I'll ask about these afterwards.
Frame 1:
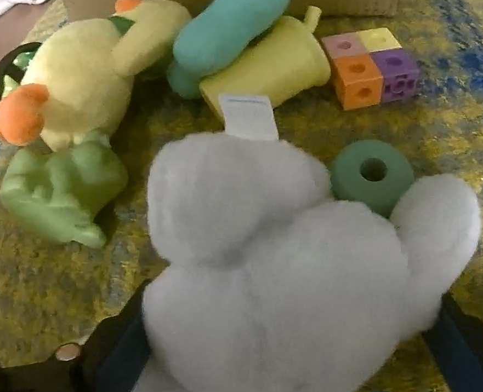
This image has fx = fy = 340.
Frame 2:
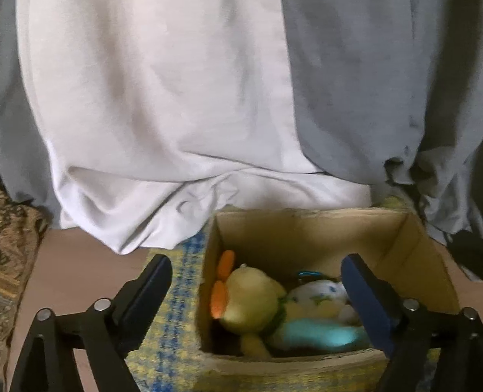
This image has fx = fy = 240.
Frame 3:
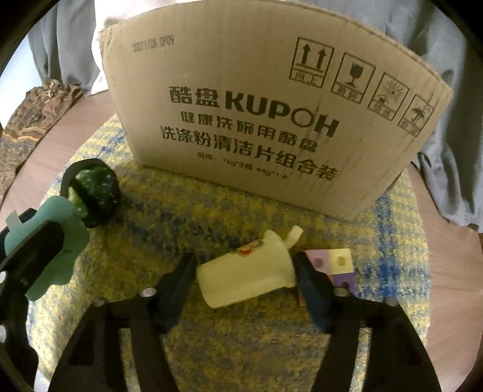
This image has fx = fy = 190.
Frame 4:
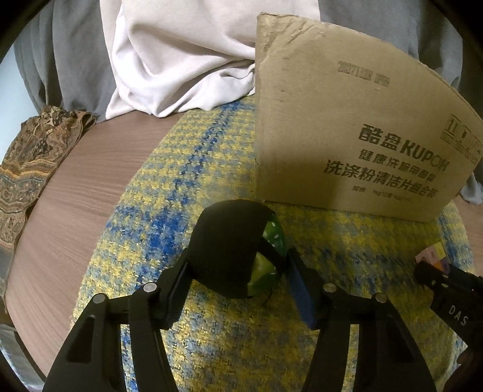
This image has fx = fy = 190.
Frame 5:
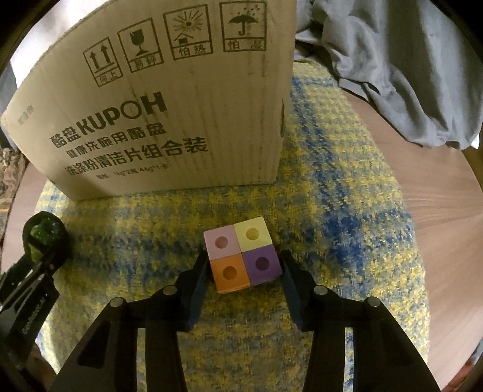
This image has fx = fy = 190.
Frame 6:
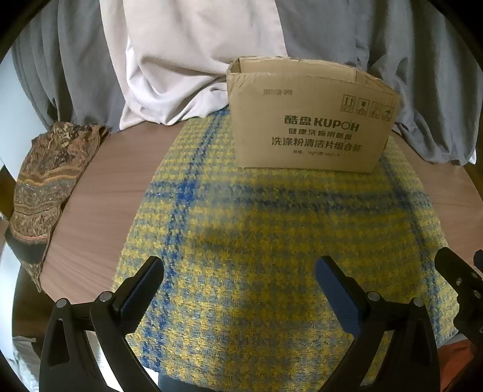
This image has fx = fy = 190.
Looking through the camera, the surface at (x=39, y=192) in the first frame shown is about 119 millimeters away.
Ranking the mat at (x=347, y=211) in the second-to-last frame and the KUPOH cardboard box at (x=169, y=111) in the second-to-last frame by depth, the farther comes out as the mat.
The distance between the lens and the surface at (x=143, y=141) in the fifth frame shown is 97 millimeters.
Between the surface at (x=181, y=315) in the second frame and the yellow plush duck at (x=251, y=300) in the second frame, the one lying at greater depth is the surface at (x=181, y=315) in the second frame.
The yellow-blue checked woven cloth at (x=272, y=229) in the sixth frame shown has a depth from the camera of 220 millimeters.
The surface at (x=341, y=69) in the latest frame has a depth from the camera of 235 millimeters.
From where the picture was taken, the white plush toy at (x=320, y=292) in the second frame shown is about 259 millimeters away.
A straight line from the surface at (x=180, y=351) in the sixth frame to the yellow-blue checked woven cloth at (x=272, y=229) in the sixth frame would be 176 millimeters long.
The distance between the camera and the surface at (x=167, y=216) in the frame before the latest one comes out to 144 millimeters.
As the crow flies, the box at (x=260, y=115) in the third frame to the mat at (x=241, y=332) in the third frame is 140 millimeters.
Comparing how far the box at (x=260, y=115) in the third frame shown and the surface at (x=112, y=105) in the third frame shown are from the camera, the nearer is the box at (x=260, y=115) in the third frame shown.
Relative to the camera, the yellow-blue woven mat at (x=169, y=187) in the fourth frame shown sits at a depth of 191 millimeters.
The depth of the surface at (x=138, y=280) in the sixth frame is 78 millimeters.
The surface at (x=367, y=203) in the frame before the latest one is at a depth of 141 millimeters.
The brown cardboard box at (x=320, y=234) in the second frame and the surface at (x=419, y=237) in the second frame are 119 millimeters apart.
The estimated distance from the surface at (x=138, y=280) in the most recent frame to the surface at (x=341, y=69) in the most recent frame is 405 millimeters.
